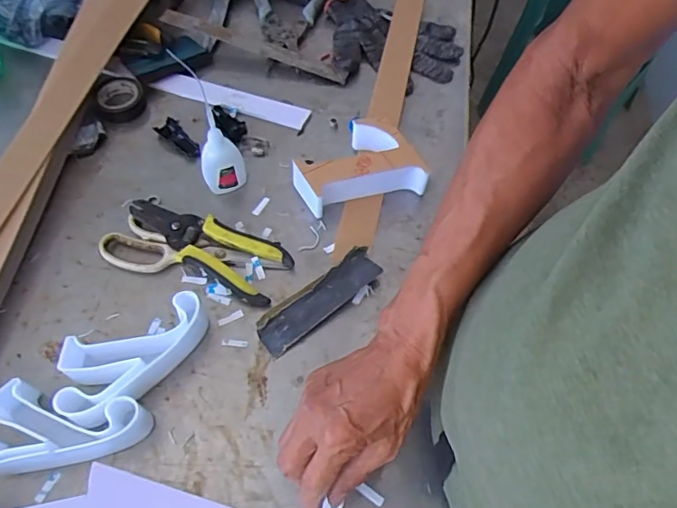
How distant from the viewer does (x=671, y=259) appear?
0.236 m

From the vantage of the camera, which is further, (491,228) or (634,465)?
(491,228)

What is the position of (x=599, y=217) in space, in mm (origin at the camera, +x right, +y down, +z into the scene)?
(133, -19, 271)

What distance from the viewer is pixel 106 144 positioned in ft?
2.017

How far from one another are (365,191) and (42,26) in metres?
0.487

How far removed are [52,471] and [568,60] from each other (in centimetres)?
50.3

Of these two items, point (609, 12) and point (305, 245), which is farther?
point (305, 245)

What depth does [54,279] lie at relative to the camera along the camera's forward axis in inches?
20.76

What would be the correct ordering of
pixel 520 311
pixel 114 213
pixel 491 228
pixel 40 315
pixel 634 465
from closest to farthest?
pixel 634 465 → pixel 520 311 → pixel 491 228 → pixel 40 315 → pixel 114 213

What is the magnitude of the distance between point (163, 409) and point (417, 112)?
442mm

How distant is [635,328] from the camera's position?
23.7cm

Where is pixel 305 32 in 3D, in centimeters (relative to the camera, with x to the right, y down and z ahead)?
(-4.5, -30.0, 72.3)

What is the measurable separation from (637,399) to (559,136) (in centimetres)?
21.0

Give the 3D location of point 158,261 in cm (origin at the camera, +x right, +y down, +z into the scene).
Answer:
(-18.1, 0.8, 53.7)

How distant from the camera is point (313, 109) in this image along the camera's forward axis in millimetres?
651

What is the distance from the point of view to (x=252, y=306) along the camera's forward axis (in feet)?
1.702

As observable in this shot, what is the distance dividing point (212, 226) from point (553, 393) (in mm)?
379

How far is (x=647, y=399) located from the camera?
0.739ft

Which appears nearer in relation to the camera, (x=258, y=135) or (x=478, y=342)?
(x=478, y=342)

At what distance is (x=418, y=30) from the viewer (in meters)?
0.730

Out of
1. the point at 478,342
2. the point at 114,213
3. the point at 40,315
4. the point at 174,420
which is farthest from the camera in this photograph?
the point at 114,213

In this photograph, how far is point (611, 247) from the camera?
266mm

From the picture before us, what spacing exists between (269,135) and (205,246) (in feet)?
0.544
